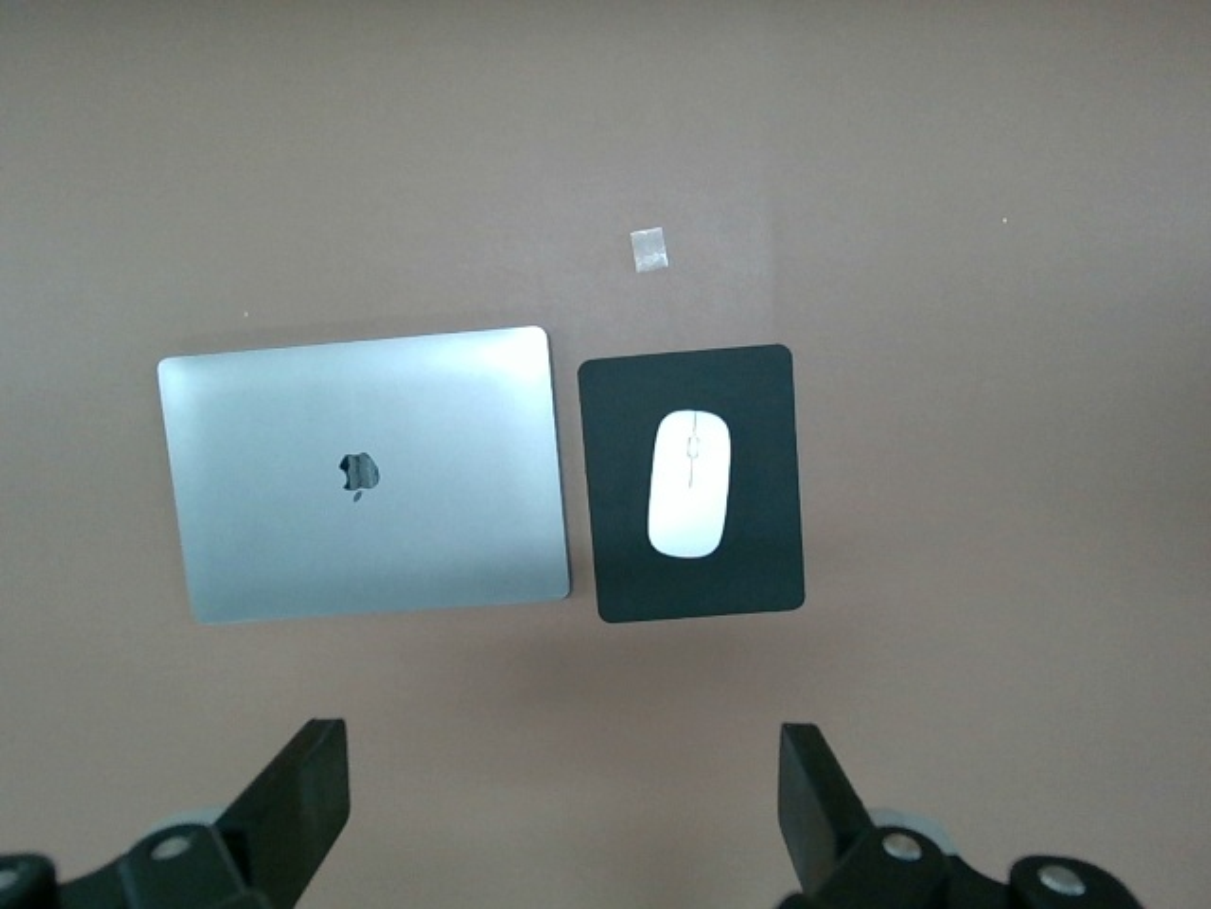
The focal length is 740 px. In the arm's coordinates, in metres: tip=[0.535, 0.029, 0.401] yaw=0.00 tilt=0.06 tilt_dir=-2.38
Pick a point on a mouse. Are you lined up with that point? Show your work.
Mouse: at (691, 453)
Going straight down, the gripper lands at: (620, 475)
Gap right in the image ≈ 0.054 m
Gap up in the image ≈ 0.018 m
Image right, in the arm's axes = (cos(yaw), sin(yaw)) = (cos(0.00), sin(0.00)) = (1.000, 0.000)
Image up, in the arm's axes = (-sin(yaw), cos(yaw)) = (0.000, 1.000)
Move = gap right × image right + gap up × image up = 0.054 × (1.000, 0.000) + 0.018 × (0.000, 1.000) = (0.054, 0.018) m
New position = tip + move = (0.535, 0.029) + (0.054, 0.018) = (0.589, 0.047) m
Distance to move = √(0.054² + 0.018²) = 0.057 m
Lined up (within 0.02 m)? 0.057 ≥ 0.02, so no
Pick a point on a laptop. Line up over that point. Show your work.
Laptop: at (354, 474)
Going straight down, the gripper lands at: (620, 475)
Gap right in the image ≈ -0.204 m
Gap up in the image ≈ 0.006 m
Image right, in the arm's axes = (cos(yaw), sin(yaw)) = (cos(0.00), sin(0.00)) = (1.000, 0.000)
Image up, in the arm's axes = (-sin(yaw), cos(yaw)) = (0.000, 1.000)
Move = gap right × image right + gap up × image up = -0.204 × (1.000, 0.000) + 0.006 × (0.000, 1.000) = (-0.204, 0.006) m
New position = tip + move = (0.535, 0.029) + (-0.204, 0.006) = (0.331, 0.035) m
Distance to move = √((-0.204)² + 0.006²) = 0.204 m
Lined up already (within 0.02 m)? 0.204 ≥ 0.02, so no
